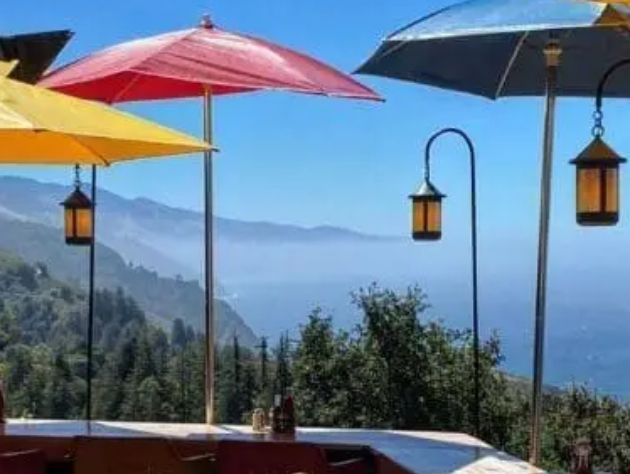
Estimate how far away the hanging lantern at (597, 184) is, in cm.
460.2
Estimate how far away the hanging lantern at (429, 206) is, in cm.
700.0
